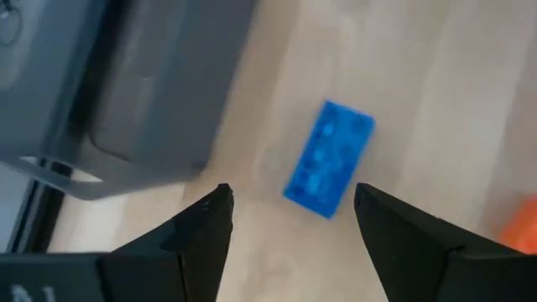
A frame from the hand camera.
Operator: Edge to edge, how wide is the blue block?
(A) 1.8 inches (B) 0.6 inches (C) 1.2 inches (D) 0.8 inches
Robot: C
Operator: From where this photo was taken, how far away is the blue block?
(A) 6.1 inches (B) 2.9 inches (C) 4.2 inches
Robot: A
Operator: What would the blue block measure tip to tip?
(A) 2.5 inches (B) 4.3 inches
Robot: A
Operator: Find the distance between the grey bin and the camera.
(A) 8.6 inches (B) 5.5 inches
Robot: A
